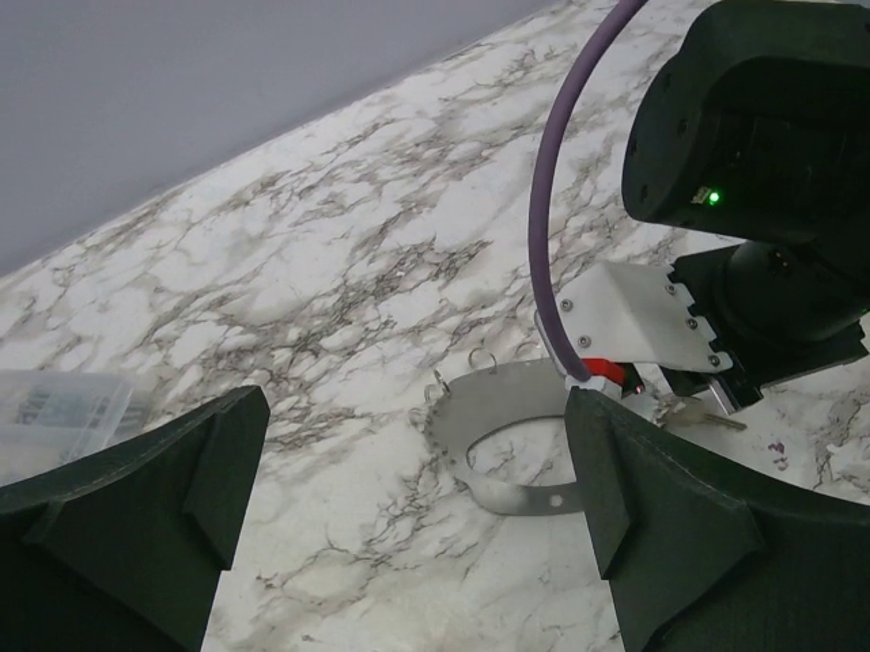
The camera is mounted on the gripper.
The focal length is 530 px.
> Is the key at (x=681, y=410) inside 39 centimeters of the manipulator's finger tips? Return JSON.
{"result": true}
